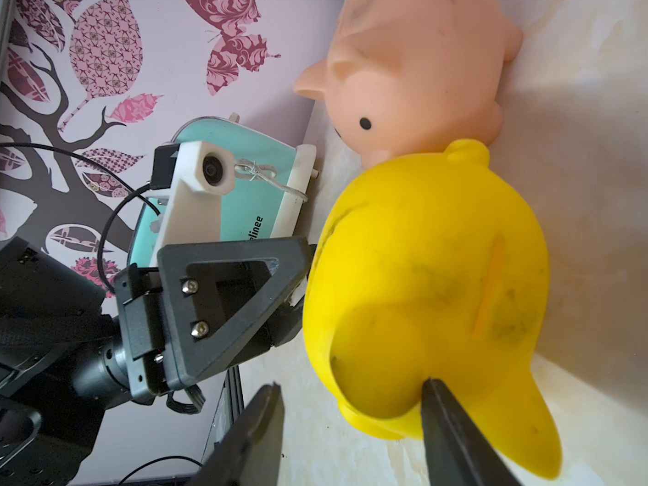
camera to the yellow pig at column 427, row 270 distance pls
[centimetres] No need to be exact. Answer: Around 9 centimetres
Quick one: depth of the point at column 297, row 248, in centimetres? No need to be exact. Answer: Around 16 centimetres
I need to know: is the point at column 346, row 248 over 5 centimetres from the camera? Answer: Yes
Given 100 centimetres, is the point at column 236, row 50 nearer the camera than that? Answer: Yes
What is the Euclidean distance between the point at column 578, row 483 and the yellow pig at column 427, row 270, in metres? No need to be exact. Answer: Around 0.11 metres
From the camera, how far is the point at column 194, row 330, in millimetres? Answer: Around 160 millimetres
